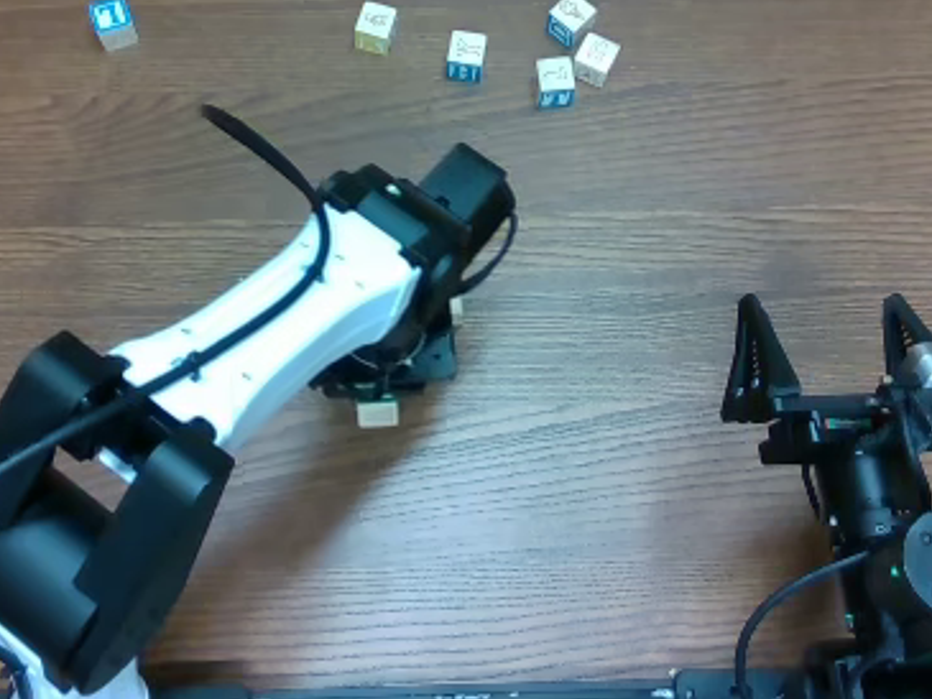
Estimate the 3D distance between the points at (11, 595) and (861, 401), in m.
0.484
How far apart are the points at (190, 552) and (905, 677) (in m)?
0.419
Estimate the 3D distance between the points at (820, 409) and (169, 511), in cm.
41.1
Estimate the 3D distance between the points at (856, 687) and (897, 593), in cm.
6.9
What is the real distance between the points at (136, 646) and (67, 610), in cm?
5.1
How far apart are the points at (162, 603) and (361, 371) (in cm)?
29.8
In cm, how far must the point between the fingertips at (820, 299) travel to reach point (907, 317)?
5.4
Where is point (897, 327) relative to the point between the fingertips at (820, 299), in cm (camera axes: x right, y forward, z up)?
5.2, 0.6, -1.9
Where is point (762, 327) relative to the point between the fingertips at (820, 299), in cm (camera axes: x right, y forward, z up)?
-4.8, -3.4, -1.6
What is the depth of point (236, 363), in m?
0.496
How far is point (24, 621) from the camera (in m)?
0.464
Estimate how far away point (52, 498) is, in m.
0.482
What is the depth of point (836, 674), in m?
0.671
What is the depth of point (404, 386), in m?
0.794
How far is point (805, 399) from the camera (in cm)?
68.4
